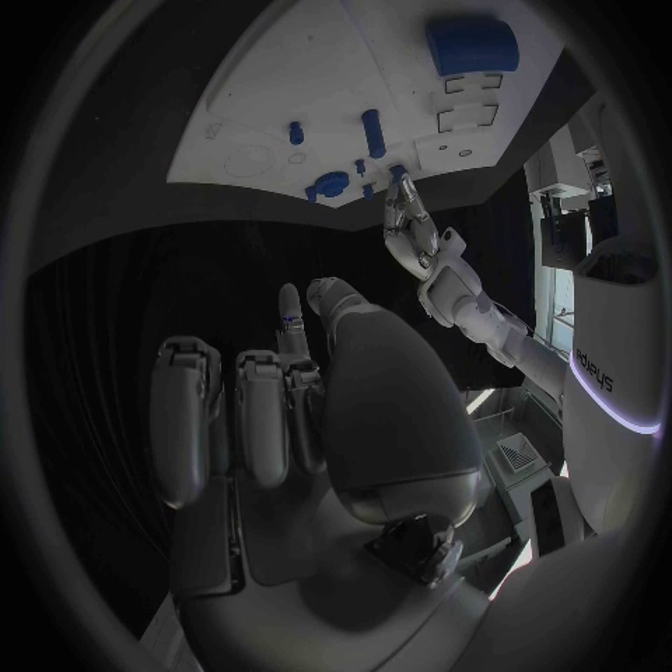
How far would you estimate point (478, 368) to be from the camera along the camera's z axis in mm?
1147

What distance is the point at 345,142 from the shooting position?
0.189m

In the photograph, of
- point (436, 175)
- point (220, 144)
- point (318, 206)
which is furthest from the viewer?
point (318, 206)

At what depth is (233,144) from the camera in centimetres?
14.0

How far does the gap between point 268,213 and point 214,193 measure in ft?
0.541

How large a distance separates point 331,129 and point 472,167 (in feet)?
1.014

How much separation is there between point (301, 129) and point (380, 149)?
0.075 m

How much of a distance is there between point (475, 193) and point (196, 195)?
0.698 metres

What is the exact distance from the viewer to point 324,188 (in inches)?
11.24

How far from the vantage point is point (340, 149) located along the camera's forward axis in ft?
0.672

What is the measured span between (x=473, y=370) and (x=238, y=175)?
1.569 m

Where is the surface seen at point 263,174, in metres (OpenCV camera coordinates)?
(-0.097, -0.182, 0.217)

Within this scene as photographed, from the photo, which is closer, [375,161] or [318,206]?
[375,161]

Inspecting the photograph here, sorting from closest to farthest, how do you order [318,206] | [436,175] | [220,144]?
[220,144]
[436,175]
[318,206]

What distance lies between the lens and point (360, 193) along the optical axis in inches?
15.07

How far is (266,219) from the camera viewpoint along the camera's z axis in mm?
402

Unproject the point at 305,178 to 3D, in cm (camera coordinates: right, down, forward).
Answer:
(-4.3, -20.4, 26.3)

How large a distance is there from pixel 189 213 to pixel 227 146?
162mm

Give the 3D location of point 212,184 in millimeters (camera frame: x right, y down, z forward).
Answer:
(-166, -167, 194)

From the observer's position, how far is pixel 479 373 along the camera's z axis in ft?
3.793

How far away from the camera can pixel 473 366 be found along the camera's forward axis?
114.6cm

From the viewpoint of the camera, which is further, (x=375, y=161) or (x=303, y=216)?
(x=303, y=216)

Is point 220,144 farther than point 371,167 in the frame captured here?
No
